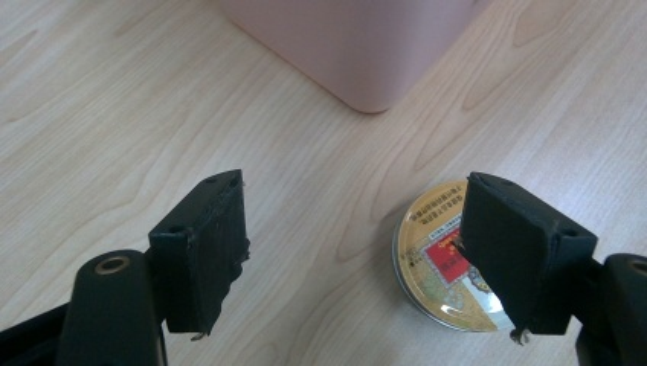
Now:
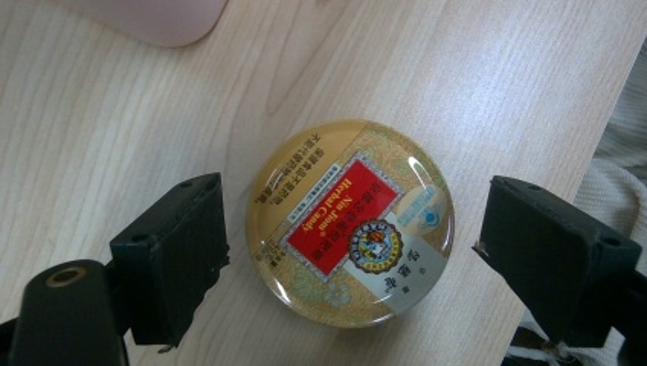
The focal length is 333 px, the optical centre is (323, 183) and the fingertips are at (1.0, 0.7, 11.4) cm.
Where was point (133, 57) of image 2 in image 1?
[332, 111]
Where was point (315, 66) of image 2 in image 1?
[454, 146]
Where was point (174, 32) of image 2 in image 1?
[364, 102]
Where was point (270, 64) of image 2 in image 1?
[423, 138]
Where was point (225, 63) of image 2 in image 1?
[391, 130]
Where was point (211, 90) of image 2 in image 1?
[378, 144]
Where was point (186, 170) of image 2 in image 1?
[348, 190]
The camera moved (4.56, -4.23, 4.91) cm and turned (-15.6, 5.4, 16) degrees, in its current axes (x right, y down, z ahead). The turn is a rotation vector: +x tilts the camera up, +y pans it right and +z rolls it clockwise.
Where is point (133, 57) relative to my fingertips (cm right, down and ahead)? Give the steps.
Match in image 1: (332, 111)
Lens distortion: small
With the camera's turn undone = (332, 111) rotated by (15.6, -5.4, -16) degrees = (264, 13)
Disparity in x = 264 - 133 = 131 px
Pixels from centre = 264 - 323 = -59 px
Depth = (focal length · move right - pixels from centre · move ahead) / disparity = (333 · 4.56 - (-59) · 4.91) / 131 = (1518.48 - (-289.69)) / 131 = 1808.17 / 131 = 13.8 cm
Right of the camera = (x - centre x) · depth / focal length = (133 - 323) · 13.8 / 333 = -7.9 cm
Down from the camera = (y - centre y) · depth / focal length = (57 - 183) · 13.8 / 333 = -5.2 cm
From the fingertips = (right, down, depth) - fingertips = (-7.9, -5.2, 13.8) - (1.0, 0.7, 11.4) = (-8.9, -5.9, 2.4) cm
Between the fingers? no
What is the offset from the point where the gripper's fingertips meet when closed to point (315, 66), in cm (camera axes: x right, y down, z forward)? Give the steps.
Match in image 1: (454, 146)
Lens distortion: small
With the camera's turn undone = (454, 146) rotated by (15.6, -5.4, -16) degrees = (400, 19)
Disparity in x = 400 - 315 = 85 px
Pixels from centre = 400 - 323 = 77 px
Depth = (focal length · move right - pixels from centre · move ahead) / disparity = (333 · 4.56 - 77 · 4.91) / 85 = (1518.48 - 378.07) / 85 = 1140.41 / 85 = 13.4 cm
Right of the camera = (x - centre x) · depth / focal length = (315 - 323) · 13.4 / 333 = -0.3 cm
Down from the camera = (y - centre y) · depth / focal length = (66 - 183) · 13.4 / 333 = -4.7 cm
From the fingertips = (right, down, depth) - fingertips = (-0.3, -4.7, 13.4) - (1.0, 0.7, 11.4) = (-1.3, -5.4, 2.0) cm
Between the fingers? no
